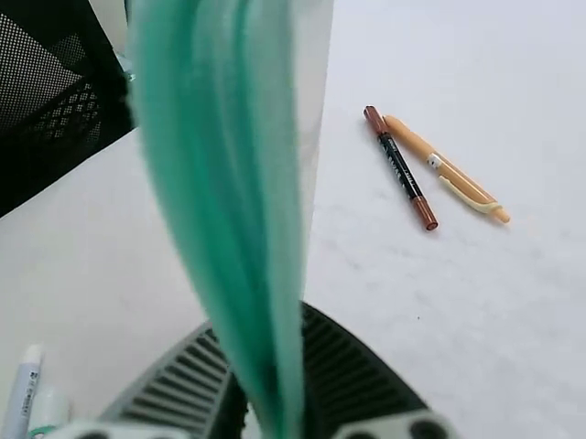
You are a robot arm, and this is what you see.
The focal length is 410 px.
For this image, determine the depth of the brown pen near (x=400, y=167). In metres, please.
about 0.327 metres

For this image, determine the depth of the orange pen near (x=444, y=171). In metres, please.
about 0.321 metres

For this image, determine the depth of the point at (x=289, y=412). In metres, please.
about 0.094 metres

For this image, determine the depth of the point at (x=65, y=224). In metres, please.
about 0.372 metres

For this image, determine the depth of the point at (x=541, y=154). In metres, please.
about 0.316 metres

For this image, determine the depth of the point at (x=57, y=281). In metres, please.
about 0.328 metres

